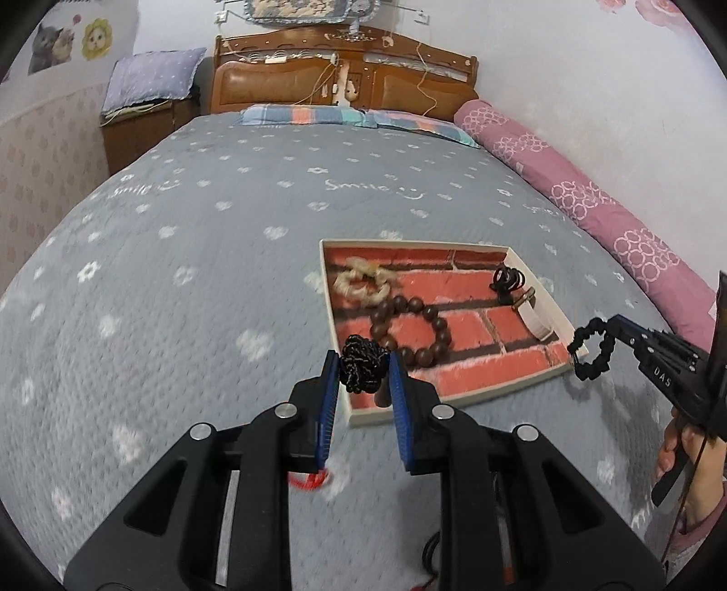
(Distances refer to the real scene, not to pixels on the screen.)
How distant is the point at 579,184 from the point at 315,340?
1.148m

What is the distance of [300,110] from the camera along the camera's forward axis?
1.180 meters

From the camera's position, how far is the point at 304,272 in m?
0.371

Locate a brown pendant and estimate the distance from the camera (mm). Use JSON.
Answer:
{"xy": [381, 396], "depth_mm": 136}

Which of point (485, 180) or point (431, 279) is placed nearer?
point (431, 279)

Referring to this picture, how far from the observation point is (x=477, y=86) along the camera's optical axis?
1522 mm

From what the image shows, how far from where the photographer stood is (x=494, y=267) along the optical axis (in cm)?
45.0

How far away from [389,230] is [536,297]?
276 millimetres

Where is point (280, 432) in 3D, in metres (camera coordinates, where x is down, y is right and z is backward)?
(0.037, -0.022, -0.064)

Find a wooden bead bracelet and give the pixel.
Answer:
[411, 327]

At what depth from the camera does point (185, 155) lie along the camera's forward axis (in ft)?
2.338

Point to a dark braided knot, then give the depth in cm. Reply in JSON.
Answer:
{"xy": [361, 368], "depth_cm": 12.1}

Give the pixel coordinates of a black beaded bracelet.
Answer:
(590,350)

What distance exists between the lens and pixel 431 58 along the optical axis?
1402mm

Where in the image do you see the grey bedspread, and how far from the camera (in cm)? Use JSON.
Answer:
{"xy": [181, 254], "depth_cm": 35.7}

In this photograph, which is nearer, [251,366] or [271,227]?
[251,366]

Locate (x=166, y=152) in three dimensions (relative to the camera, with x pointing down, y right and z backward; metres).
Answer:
(-0.490, -0.707, -0.735)

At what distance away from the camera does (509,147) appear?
44.56 inches

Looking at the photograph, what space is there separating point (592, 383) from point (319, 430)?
412 mm

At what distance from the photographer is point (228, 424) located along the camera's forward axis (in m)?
0.206

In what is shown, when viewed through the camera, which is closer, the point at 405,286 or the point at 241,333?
the point at 241,333

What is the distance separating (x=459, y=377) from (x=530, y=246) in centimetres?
42.1
